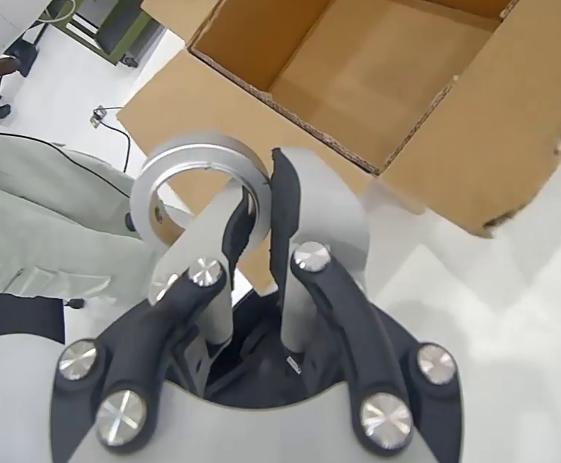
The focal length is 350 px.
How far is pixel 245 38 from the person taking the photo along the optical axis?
0.434m

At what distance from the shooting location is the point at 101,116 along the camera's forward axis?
194.2 cm

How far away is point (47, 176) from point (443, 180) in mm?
821

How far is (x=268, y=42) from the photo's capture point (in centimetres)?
46.1

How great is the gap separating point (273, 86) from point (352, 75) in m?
0.131

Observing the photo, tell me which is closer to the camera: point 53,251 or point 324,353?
point 324,353

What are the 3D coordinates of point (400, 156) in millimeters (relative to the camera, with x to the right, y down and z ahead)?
(86, -54, 251)

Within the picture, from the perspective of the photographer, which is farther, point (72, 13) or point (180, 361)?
point (72, 13)

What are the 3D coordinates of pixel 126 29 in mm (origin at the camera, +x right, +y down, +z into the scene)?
(-834, -1071, 1682)

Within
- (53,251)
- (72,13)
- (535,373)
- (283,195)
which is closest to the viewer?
(283,195)

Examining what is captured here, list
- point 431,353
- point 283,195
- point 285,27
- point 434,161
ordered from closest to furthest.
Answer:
point 431,353
point 283,195
point 434,161
point 285,27

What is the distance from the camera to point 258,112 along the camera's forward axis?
319 millimetres

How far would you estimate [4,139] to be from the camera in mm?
662

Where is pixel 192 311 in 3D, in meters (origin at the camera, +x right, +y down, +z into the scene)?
(-0.020, 0.018, 0.081)

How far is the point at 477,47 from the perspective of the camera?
1.214 feet

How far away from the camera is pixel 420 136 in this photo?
243mm

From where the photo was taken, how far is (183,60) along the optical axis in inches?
15.30

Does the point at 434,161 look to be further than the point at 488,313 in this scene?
No

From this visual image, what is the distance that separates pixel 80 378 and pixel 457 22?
49.1cm

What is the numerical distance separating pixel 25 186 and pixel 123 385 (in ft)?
2.737

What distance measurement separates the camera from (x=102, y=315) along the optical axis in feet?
5.225

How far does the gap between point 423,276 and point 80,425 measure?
0.375 meters

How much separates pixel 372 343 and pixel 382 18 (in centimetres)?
49.2
